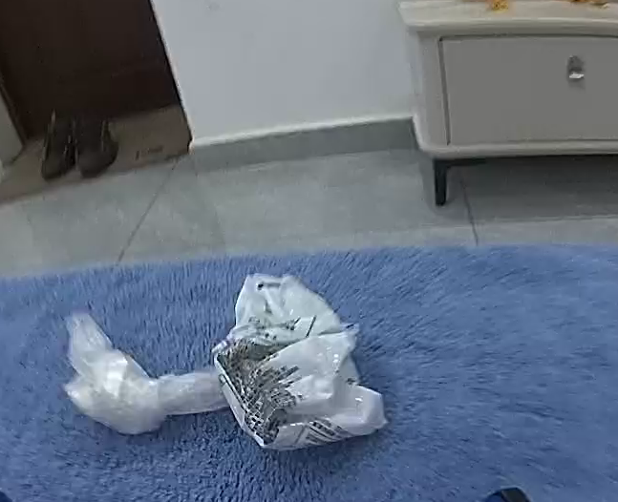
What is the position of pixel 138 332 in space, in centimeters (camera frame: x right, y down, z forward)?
(-9.3, 4.4, 30.8)

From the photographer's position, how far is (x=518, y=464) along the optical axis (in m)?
0.20

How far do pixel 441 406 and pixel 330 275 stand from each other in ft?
0.35

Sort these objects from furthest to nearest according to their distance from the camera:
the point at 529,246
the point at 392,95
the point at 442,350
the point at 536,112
1. the point at 392,95
2. the point at 536,112
3. the point at 529,246
4. the point at 442,350

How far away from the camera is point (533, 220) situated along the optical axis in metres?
1.18

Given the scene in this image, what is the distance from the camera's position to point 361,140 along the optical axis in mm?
1533

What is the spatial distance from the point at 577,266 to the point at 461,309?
7.3 centimetres

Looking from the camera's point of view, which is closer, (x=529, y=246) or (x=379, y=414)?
(x=379, y=414)

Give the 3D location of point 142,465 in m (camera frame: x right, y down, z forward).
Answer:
(-0.071, 0.091, 0.233)

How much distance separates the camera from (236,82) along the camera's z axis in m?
1.49

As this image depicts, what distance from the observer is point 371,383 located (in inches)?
9.89

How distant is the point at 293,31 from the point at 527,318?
127.7 centimetres

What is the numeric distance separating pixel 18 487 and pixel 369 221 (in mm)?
1089

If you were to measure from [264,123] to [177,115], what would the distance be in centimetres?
67.0

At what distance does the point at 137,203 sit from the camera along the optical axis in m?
1.56

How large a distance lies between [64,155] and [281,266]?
68.47 inches

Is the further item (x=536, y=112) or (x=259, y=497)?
(x=536, y=112)

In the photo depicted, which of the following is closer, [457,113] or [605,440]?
[605,440]

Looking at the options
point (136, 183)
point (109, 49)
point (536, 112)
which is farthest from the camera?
point (109, 49)

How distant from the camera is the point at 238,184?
1533mm

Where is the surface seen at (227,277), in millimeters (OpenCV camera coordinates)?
(-46, 15, 334)

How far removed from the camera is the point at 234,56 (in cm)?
145.0

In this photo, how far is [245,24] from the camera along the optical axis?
1.40 metres
